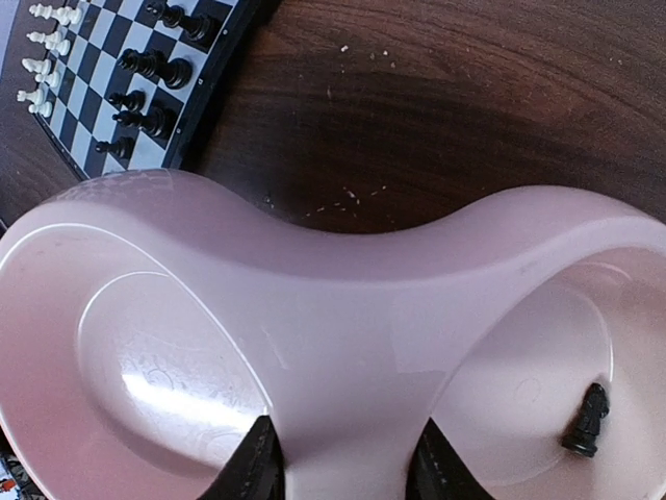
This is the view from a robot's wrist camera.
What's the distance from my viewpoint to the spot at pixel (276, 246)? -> 8 centimeters
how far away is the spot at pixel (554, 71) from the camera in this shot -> 12 centimeters
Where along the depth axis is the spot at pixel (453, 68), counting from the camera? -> 14 centimeters
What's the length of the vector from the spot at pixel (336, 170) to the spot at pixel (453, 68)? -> 8 centimeters
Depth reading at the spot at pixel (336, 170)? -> 17 centimeters
